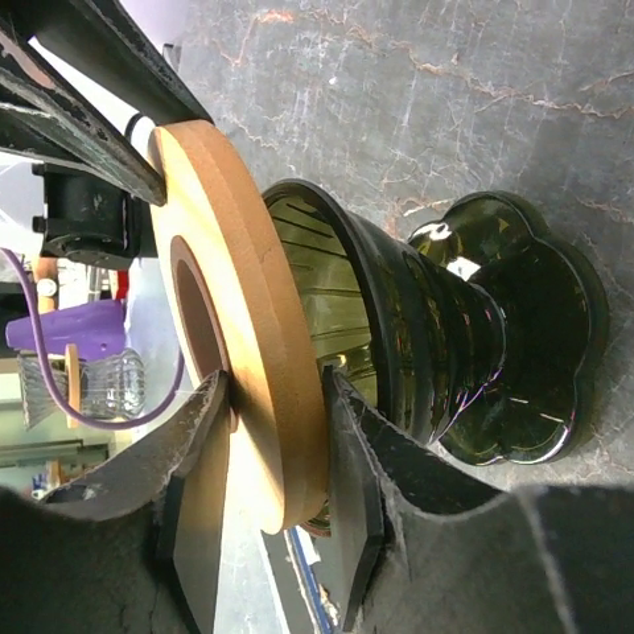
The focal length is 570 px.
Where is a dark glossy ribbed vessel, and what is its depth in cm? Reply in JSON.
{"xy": [458, 316], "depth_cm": 17.7}
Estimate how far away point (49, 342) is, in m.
0.968
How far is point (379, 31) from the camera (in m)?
0.275
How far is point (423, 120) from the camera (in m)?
0.246
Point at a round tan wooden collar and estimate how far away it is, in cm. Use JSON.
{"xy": [229, 278], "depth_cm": 12.6}
